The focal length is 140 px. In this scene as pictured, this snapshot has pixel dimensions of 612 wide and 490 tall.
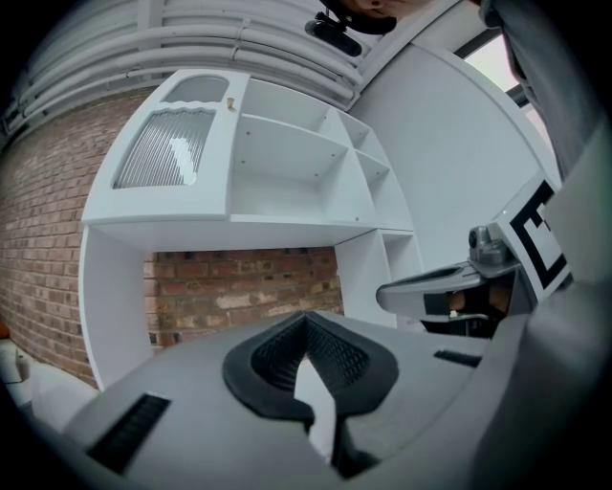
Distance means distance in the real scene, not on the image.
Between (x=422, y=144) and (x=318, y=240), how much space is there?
3.219ft

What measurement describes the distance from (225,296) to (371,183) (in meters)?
0.86

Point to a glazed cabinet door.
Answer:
[172,144]

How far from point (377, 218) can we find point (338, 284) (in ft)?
1.26

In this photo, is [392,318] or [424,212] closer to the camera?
[392,318]

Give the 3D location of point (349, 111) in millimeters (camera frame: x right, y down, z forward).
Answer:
(478, -1429, 1209)

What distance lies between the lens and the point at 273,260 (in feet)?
1.86

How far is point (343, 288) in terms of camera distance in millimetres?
558

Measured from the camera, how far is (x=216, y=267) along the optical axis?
1.530 ft

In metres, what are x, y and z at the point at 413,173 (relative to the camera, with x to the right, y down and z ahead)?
(0.716, -0.462, 0.774)

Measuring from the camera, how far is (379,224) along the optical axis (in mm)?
421

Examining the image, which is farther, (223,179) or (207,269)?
(207,269)

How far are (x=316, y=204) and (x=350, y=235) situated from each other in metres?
0.25

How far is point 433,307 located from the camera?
8.2 centimetres

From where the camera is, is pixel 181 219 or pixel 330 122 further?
pixel 330 122

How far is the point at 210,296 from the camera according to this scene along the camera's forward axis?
1.429ft

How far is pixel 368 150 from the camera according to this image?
71.2 centimetres

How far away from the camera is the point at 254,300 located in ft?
1.64
